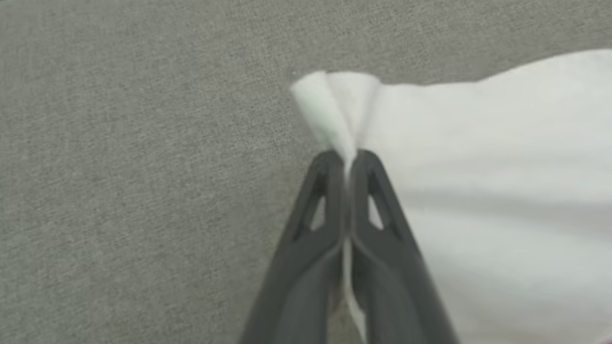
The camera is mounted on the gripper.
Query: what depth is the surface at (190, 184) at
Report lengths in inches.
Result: ~9.1 inches.
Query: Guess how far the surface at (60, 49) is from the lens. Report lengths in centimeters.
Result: ~27.1 centimeters.
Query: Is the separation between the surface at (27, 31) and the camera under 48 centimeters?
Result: Yes.
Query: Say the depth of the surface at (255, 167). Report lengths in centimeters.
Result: ~23.1 centimeters.
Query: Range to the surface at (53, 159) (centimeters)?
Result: ~24.6 centimeters.
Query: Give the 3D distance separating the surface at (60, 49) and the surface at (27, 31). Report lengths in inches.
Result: ~1.1 inches.
